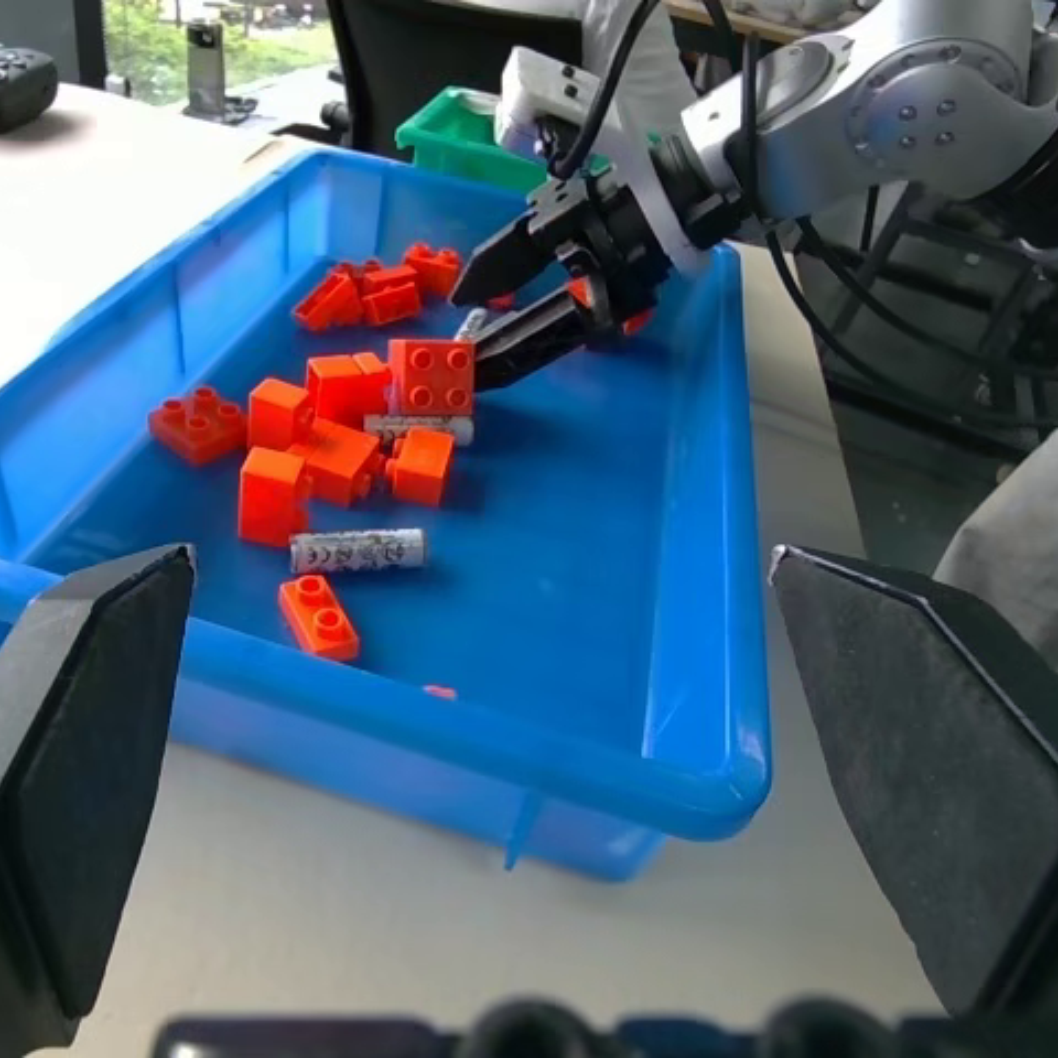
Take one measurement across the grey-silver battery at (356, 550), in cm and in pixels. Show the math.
Physical size ≈ 4.4 cm
Endpoints: (291, 554), (425, 547)
Size in the image = √((425 - 291)² + (554 - 547)²) = 134 px
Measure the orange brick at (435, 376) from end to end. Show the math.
Physical size ≈ 3.2 cm
Endpoints: (393, 376), (472, 376)
Size in the image = 472 - 393 = 79 px
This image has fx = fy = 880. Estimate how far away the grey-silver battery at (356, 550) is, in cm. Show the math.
Depth = focal length × physical size / size in the image = 880 × 4.4 / 134 = 28.9 cm
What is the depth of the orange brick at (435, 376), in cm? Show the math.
Depth = focal length × physical size / size in the image = 880 × 3.2 / 79 = 35.6 cm
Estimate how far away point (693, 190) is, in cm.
33.7
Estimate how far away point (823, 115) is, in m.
0.30
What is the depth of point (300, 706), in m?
0.19
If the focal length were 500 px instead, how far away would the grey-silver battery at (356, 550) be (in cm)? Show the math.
Depth = focal length × physical size / size in the image = 500 × 4.4 / 134 = 16.4 cm
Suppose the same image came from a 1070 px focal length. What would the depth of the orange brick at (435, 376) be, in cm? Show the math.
Depth = focal length × physical size / size in the image = 1070 × 3.2 / 79 = 43.3 cm
